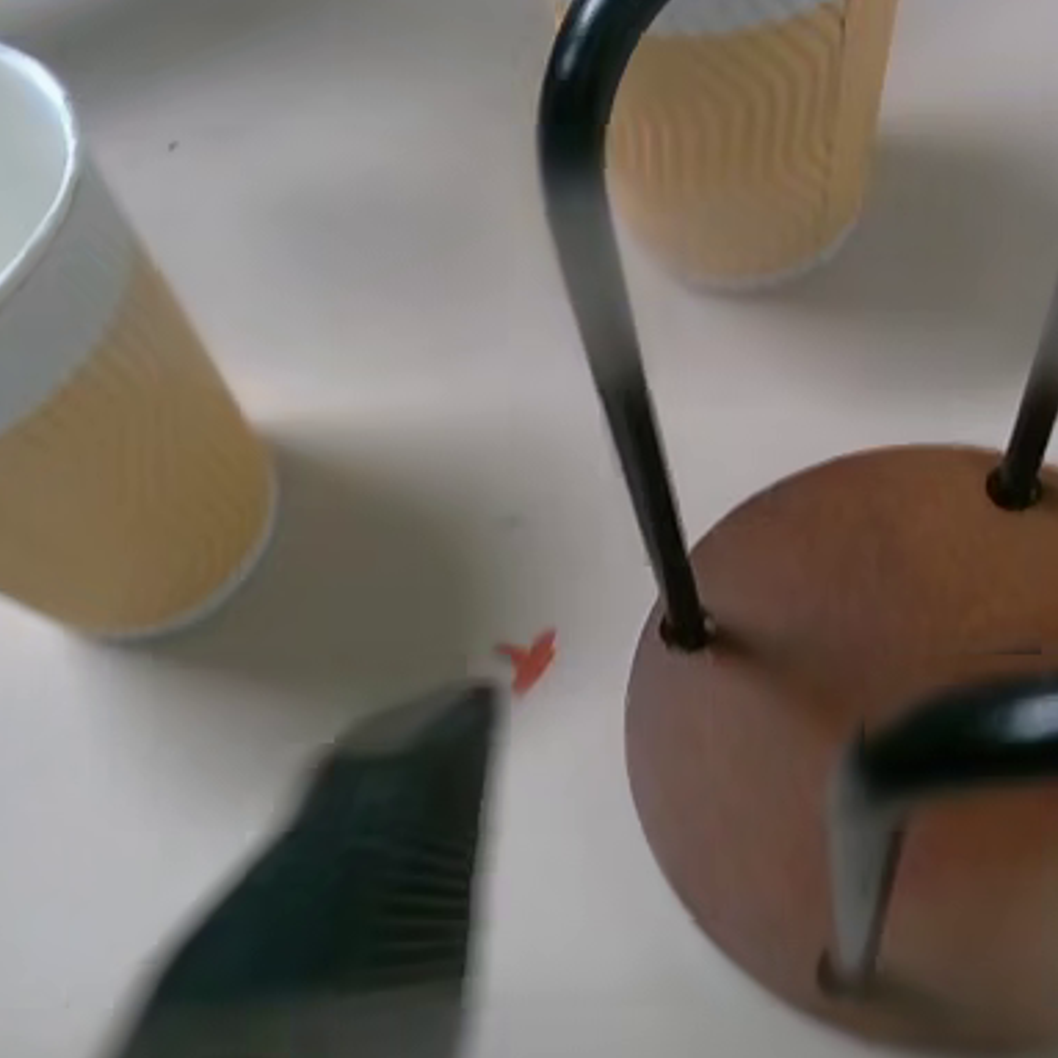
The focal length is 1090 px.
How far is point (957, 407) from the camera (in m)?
0.217
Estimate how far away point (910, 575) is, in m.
0.195
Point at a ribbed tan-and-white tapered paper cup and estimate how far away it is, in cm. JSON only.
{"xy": [20, 415], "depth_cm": 15.5}
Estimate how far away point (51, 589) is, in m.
0.190
